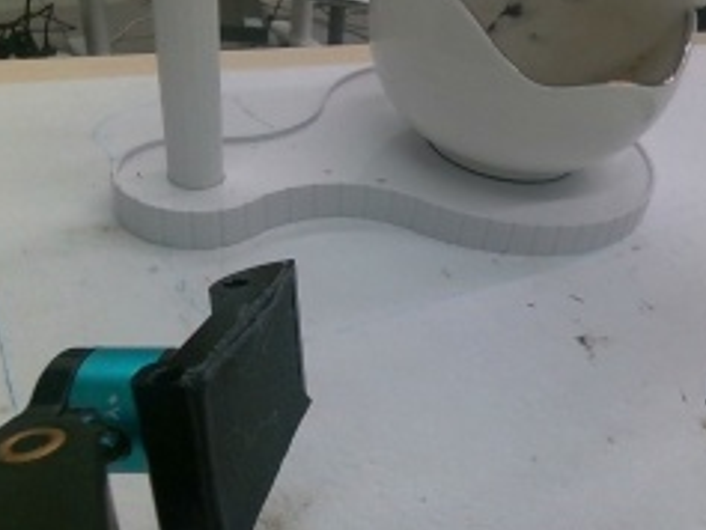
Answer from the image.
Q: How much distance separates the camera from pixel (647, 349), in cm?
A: approximately 22.6 centimeters
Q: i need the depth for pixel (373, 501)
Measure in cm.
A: approximately 17.0 centimeters
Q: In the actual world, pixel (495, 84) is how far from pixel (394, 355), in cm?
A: approximately 10.5 centimeters
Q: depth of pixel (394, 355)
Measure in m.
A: approximately 0.213 meters
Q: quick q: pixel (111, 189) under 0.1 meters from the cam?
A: no
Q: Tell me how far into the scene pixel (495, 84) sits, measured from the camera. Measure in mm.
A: approximately 234 millimeters
